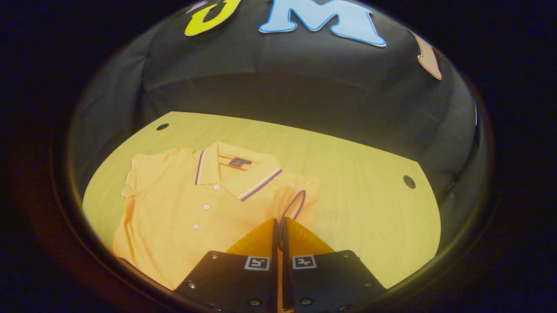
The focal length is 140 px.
Say whether the spot at pixel column 213, row 73 is located less than 200 millimeters from the camera that shot this.
a: Yes b: No
-> b
Find the distance between the spot at pixel column 317, row 104 and the camera.
a: 1098 millimeters b: 620 millimeters c: 198 millimeters d: 350 millimeters
-> d
The spot at pixel column 317, row 104 is how far from the spot at pixel column 329, row 131?
a: 100 millimeters b: 50 millimeters c: 25 millimeters
-> a
For this image, determine the depth of the spot at pixel column 343, row 214.
a: 87 millimeters b: 190 millimeters
-> b
What distance is the spot at pixel column 162, row 177 from the camera at?
a: 202 millimeters b: 103 millimeters c: 53 millimeters
-> a
Is the spot at pixel column 221, row 245 less than 56 millimeters out from the lens?
a: No b: Yes
-> a
Estimate depth: the spot at pixel column 329, row 131.
a: 396 millimeters b: 711 millimeters
-> a
